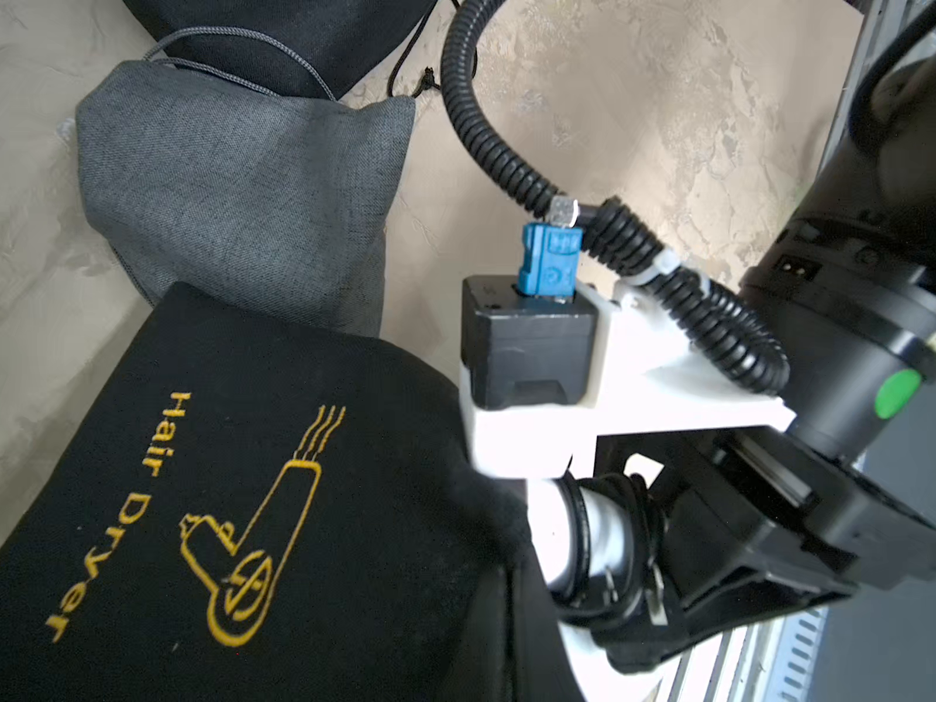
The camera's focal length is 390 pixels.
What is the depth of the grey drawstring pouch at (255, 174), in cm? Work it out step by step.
True size ≈ 18.0 cm
Opposite edges: (79, 148), (394, 195)
Size in the image = √((394 − 79)² + (195 − 148)²) = 318 px
Distance from the camera = focal length × true size / size in the image = 390 × 18.0 / 318 = 22.1 cm
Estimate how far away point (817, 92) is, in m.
0.414
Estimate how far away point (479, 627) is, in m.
0.064
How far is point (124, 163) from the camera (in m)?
0.222
